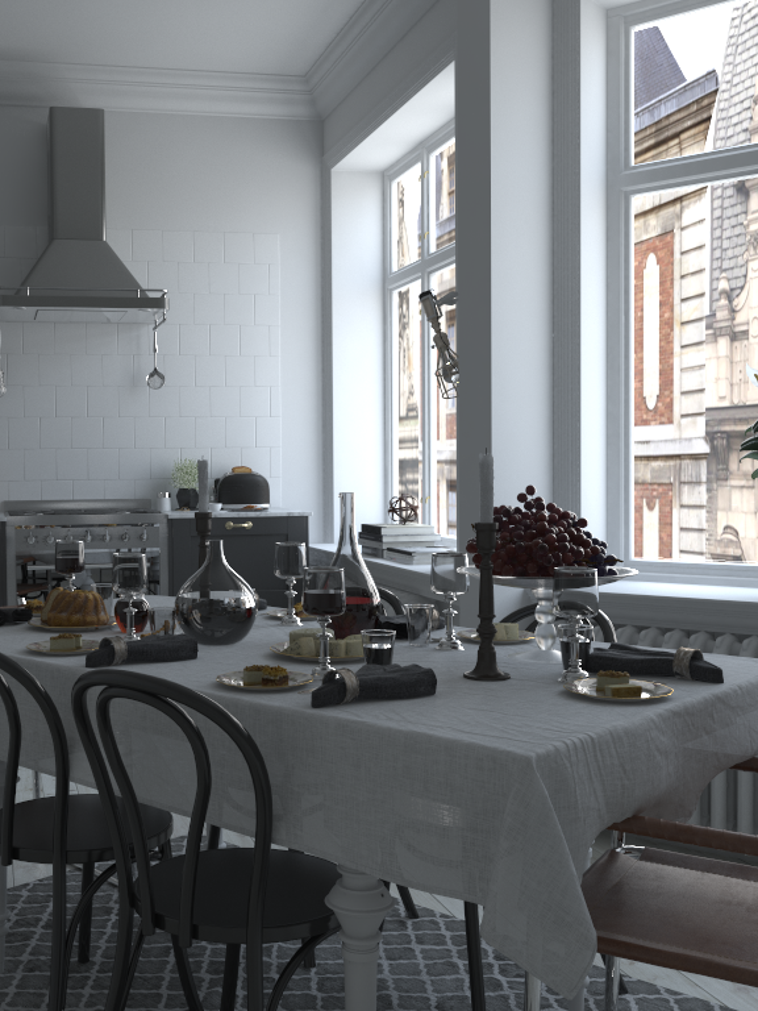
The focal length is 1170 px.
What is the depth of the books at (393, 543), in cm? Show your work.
Opposite edges: (359, 540), (436, 543)
True size ≈ 36.2 cm
Size in pixels = √((436 - 359)² + (543 - 540)²) = 77 px
Depth = focal length × true size / size in pixels = 1170 × 36.2 / 77 = 550.1 cm
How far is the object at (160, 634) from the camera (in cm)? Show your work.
Opposite edges: (140, 637), (184, 632)
True size ≈ 10.9 cm
Size in pixels = √((184 - 140)² + (637 - 632)²) = 44 px
Depth = focal length × true size / size in pixels = 1170 × 10.9 / 44 = 289.8 cm
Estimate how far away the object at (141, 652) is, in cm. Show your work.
Opposite edges: (86, 656), (197, 647)
True size ≈ 23.8 cm
Size in pixels = √((197 - 86)² + (656 - 647)²) = 111 px
Depth = focal length × true size / size in pixels = 1170 × 23.8 / 111 = 250.9 cm
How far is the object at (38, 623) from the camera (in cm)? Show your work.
Opposite edges: (29, 622), (117, 629)
True size ≈ 23.1 cm
Size in pixels = √((117 - 29)² + (629 - 622)²) = 88 px
Depth = focal length × true size / size in pixels = 1170 × 23.1 / 88 = 307.1 cm
